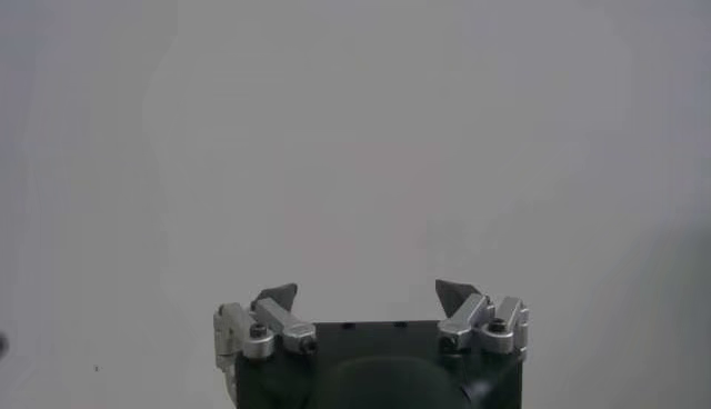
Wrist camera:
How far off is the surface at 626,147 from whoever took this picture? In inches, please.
18.8 inches

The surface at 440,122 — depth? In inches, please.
19.2 inches

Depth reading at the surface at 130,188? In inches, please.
19.5 inches

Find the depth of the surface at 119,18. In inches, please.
21.1 inches

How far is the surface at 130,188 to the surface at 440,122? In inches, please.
16.9 inches

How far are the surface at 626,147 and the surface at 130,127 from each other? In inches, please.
26.5 inches

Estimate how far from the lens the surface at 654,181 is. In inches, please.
18.6 inches

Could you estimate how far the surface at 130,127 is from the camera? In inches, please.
20.0 inches

